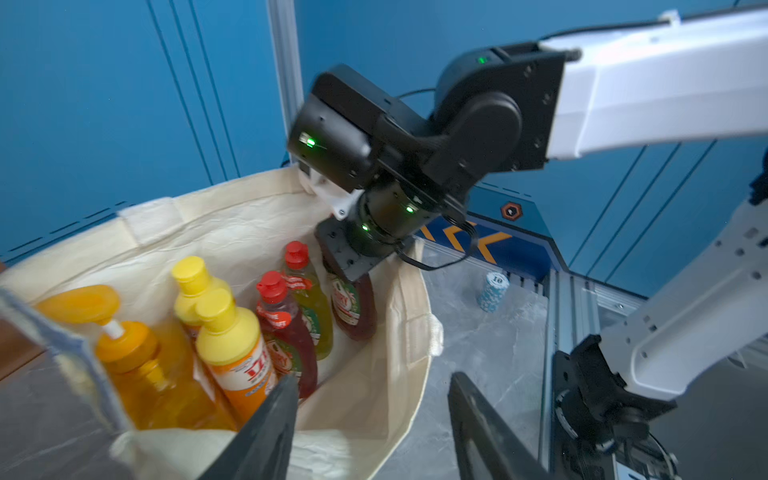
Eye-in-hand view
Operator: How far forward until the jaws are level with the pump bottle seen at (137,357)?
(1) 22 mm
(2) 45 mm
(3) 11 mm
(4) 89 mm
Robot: 4
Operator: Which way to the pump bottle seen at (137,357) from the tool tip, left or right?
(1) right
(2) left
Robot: 2
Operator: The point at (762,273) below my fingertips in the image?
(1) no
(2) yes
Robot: 1
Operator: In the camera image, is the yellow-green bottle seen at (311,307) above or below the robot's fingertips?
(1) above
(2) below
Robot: 1
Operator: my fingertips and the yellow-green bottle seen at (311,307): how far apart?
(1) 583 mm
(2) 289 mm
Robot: 2
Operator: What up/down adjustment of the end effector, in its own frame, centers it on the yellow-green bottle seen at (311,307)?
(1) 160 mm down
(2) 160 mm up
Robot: 1
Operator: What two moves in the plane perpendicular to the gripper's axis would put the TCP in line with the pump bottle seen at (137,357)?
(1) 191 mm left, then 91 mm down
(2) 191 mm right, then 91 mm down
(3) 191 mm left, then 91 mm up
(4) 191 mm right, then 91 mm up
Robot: 1
